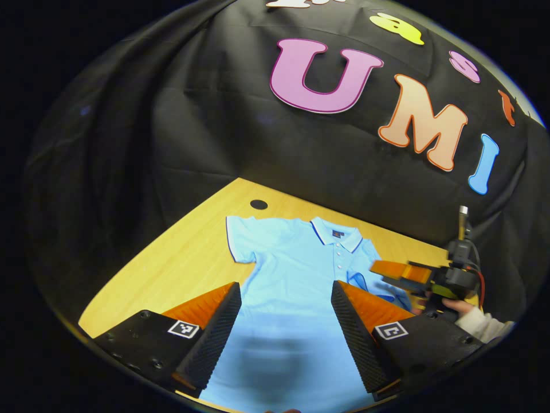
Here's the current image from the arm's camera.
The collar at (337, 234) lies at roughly 48 centimetres from the camera.
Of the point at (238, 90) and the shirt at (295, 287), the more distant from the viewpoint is the point at (238, 90).
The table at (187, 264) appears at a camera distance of 30 centimetres.
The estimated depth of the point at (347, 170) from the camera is 52 centimetres.
